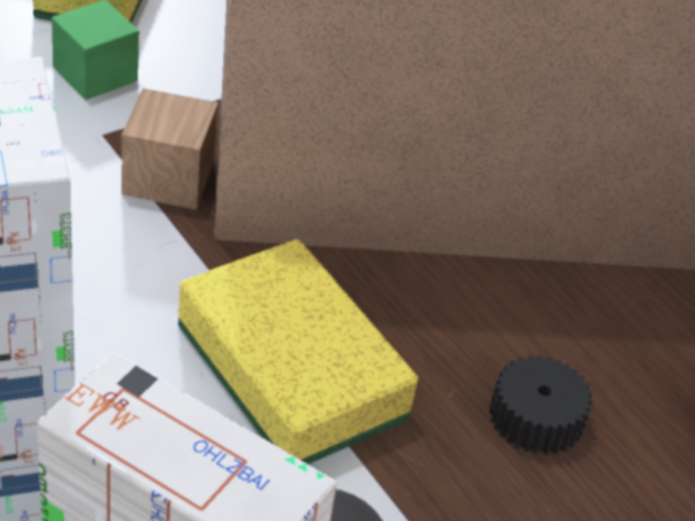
Given the gear seen at (x=541, y=404) and the spot at pixel (x=7, y=486), return the one closer to the camera.
It looks like the spot at pixel (x=7, y=486) is nearer.

The spot at pixel (x=57, y=138) vs the block seen at (x=168, y=148): is the first one farther from the camera? (yes/no)
No

Quick one: depth of the spot at pixel (x=23, y=518)?
I'd say 0.635 meters.

depth check: the spot at pixel (x=363, y=147) vs the spot at pixel (x=53, y=188), which is farther
Farther: the spot at pixel (x=363, y=147)

How far off is the spot at pixel (x=557, y=180) from whoever took this picture?
It's about 0.795 meters away.

Let me check the distance from the gear seen at (x=541, y=404) to the spot at pixel (x=7, y=486).
Around 0.263 meters, point to point.

